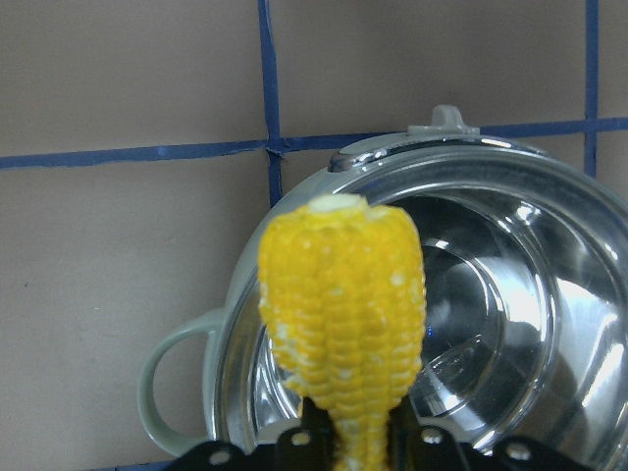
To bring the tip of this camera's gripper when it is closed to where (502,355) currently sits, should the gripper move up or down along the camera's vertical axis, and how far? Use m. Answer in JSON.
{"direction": "down", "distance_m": 0.023}

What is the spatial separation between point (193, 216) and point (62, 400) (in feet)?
0.565

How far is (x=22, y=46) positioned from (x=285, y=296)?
0.285 m

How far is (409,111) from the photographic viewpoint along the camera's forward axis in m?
0.320

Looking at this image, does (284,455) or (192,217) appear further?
(192,217)

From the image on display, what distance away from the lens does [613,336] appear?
0.248 metres

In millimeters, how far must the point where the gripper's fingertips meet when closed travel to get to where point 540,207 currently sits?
140

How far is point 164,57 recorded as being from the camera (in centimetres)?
30.2

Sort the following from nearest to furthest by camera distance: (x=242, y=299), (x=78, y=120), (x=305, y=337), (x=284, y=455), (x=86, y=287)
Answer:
(x=284, y=455) → (x=305, y=337) → (x=242, y=299) → (x=78, y=120) → (x=86, y=287)

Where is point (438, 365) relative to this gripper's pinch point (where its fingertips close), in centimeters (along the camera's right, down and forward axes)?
(7.1, 3.2, 15.2)

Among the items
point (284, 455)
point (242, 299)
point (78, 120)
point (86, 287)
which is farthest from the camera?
point (86, 287)

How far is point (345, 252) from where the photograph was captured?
124 millimetres

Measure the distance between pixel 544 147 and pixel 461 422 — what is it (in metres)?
0.204

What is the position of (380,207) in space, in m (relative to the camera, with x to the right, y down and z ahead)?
(0.019, -0.008, 0.140)

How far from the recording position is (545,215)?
23.5cm

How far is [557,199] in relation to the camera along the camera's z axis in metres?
0.213

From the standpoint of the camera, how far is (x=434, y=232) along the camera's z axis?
0.289 m

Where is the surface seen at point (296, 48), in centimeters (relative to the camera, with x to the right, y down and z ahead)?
(-1.5, -12.6, 30.7)

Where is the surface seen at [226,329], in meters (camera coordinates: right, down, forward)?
(-0.040, 0.041, 0.197)

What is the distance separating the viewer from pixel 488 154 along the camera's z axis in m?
0.197

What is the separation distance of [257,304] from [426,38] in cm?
22.6

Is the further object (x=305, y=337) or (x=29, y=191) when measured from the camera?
(x=29, y=191)

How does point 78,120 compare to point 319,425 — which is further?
point 78,120

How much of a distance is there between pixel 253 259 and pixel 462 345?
0.183 metres

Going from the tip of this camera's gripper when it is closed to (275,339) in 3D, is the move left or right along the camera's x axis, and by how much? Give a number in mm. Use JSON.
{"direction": "left", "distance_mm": 25}

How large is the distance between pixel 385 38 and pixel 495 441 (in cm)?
27.8

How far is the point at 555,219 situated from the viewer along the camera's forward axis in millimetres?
231
